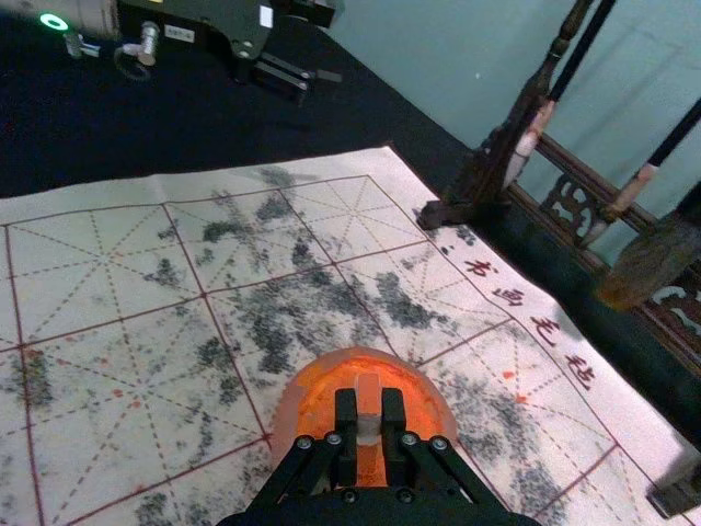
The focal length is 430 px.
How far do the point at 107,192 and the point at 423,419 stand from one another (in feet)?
0.922

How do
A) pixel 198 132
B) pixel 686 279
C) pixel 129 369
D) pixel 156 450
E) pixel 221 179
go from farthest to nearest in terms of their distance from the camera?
1. pixel 198 132
2. pixel 221 179
3. pixel 686 279
4. pixel 129 369
5. pixel 156 450

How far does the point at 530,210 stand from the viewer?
342 mm

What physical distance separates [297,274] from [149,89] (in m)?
0.299

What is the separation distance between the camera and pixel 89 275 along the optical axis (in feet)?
0.889

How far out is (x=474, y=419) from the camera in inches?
10.22

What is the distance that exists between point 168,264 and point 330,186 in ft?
0.560

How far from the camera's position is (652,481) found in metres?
0.257

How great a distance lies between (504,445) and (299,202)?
0.243 metres

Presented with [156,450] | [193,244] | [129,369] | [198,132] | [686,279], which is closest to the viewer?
[156,450]

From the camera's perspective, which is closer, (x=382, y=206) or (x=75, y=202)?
(x=75, y=202)

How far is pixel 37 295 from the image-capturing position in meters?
0.253

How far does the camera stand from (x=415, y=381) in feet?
0.821

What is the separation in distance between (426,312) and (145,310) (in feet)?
0.620

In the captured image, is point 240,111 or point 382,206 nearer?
point 382,206

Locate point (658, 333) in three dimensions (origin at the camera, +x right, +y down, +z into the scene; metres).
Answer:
(0.199, 0.045, 0.272)

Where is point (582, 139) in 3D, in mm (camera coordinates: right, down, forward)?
(228, -120, 416)

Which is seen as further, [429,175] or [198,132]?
[429,175]

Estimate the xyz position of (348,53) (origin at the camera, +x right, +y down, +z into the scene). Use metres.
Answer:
(0.003, -0.335, 0.684)

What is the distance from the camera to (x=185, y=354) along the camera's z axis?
0.814 ft

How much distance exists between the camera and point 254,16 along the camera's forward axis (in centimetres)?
29.4

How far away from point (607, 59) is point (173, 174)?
0.397 m

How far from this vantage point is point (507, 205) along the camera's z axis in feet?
1.390
